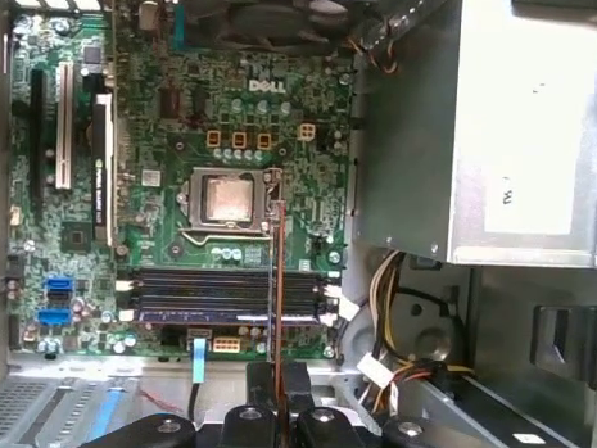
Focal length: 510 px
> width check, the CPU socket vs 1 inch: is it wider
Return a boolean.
True
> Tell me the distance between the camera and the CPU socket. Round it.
That's 15 inches.
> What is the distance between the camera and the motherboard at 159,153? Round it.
Close to 15 inches.
